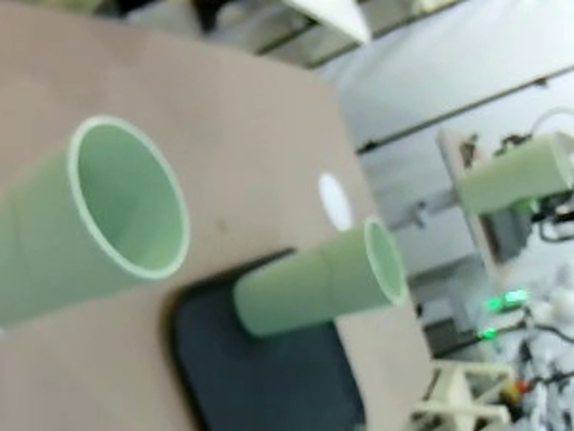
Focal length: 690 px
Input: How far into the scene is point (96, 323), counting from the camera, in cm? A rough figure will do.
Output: around 52 centimetres
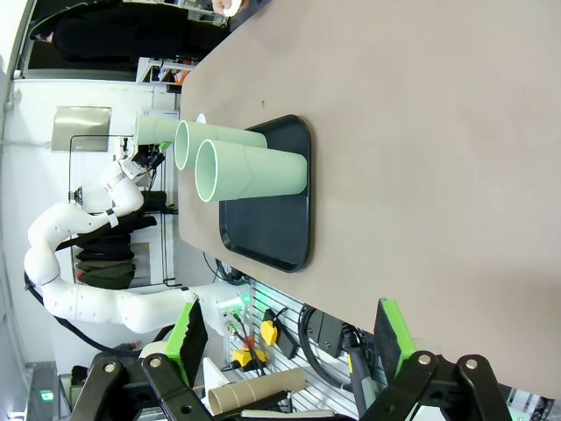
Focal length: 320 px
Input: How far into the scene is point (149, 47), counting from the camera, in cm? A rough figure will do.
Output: around 194 centimetres
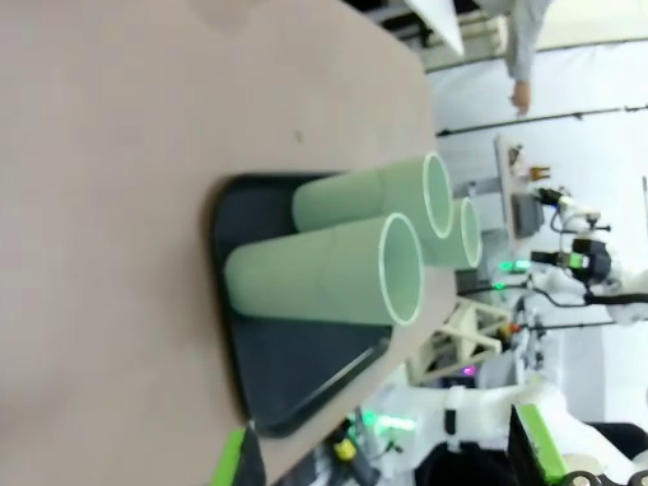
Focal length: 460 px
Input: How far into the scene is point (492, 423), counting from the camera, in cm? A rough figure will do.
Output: around 83 centimetres
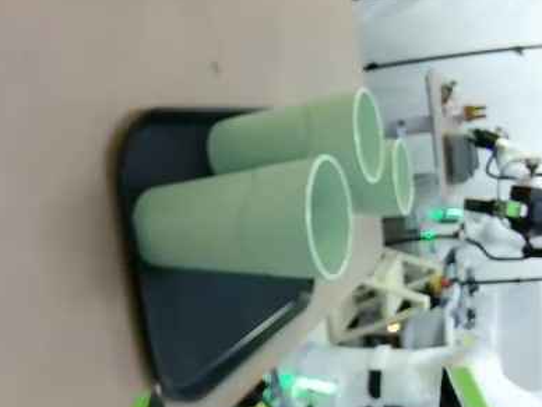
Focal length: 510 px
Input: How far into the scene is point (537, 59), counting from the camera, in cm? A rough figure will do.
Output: around 263 centimetres
